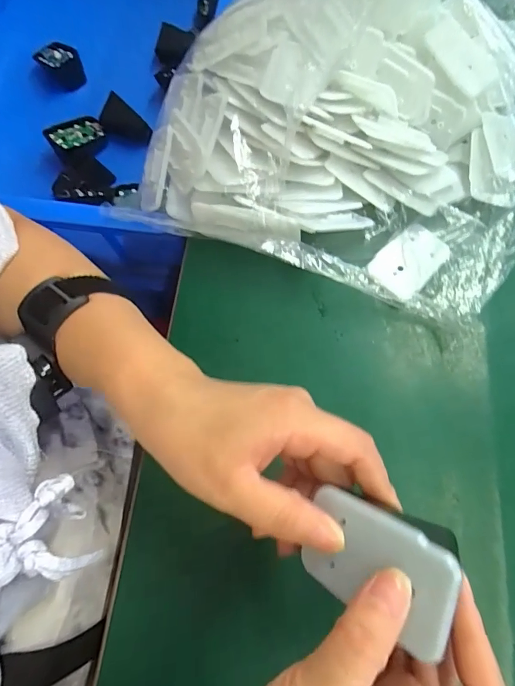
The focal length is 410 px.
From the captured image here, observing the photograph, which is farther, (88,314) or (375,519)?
(88,314)

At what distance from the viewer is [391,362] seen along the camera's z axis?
1.019 ft

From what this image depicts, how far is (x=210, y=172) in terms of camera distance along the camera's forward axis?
0.313 meters

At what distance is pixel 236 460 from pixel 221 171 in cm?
22.2

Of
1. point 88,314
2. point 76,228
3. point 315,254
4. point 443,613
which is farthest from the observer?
point 76,228

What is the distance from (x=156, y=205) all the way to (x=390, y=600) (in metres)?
0.302

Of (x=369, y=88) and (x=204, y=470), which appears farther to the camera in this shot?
(x=369, y=88)

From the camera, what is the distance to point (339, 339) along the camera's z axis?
31.3 centimetres

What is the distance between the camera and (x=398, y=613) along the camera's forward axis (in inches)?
6.39

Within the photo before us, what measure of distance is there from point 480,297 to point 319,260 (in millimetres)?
129

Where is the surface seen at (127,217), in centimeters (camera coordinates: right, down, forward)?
(-10.5, -10.4, 33.4)

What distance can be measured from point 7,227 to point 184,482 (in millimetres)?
197

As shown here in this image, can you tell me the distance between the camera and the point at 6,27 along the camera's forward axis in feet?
2.803

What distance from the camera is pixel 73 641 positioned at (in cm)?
29.5

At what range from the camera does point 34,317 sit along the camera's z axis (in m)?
0.251

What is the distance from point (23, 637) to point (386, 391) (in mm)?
281

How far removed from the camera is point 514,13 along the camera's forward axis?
0.322 metres

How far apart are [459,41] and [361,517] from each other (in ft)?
1.243

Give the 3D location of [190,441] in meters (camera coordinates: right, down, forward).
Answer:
(-0.030, 0.044, 0.194)

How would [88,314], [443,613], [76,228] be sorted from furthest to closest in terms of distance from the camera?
[76,228]
[88,314]
[443,613]

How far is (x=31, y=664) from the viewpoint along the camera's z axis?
0.280 metres

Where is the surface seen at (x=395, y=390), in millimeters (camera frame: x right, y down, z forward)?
(109, 36, 314)

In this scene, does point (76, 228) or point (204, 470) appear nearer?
point (204, 470)
